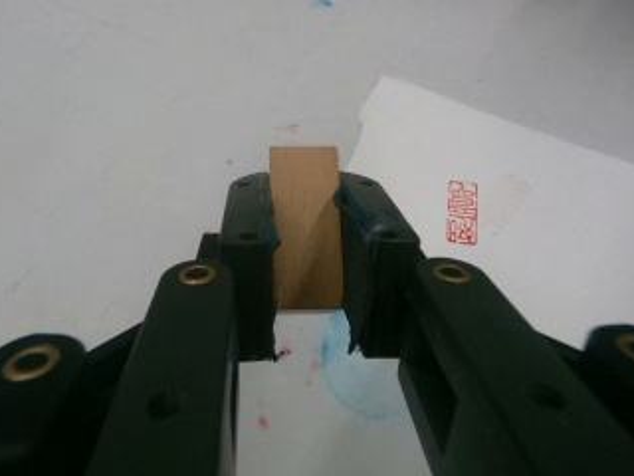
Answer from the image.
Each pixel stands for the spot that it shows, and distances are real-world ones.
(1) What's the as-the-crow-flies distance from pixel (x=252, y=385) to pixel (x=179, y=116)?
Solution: About 14.7 cm
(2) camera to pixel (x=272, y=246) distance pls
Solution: About 8.1 cm
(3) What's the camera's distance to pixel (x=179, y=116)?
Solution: About 22.9 cm
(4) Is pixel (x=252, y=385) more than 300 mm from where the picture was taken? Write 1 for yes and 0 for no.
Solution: 0
